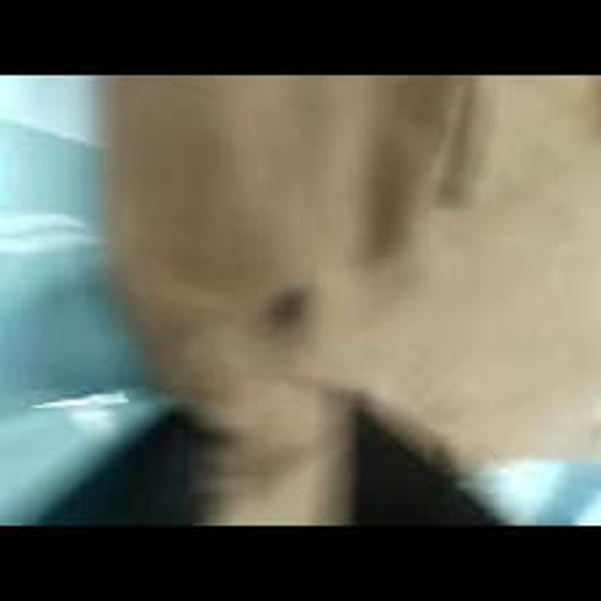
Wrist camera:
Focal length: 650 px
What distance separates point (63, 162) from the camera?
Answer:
4.8 inches
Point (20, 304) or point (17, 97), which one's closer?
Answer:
point (17, 97)
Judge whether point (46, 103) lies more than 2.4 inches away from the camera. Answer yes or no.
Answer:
yes
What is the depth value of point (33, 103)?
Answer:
4.5 inches
